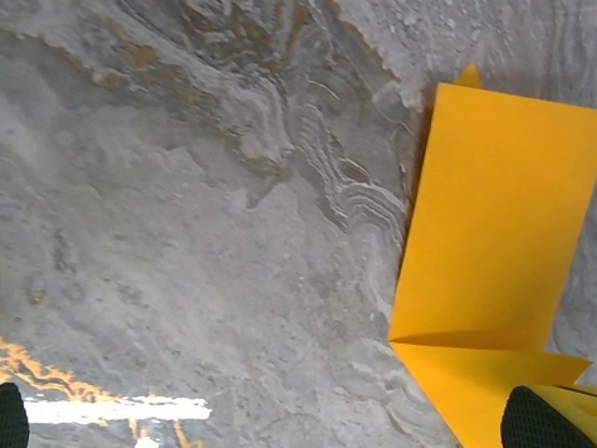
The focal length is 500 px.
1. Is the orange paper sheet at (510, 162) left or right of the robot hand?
right
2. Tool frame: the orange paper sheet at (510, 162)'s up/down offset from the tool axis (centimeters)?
0.8 up
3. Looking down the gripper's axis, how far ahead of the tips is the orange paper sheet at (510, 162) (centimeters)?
12.7
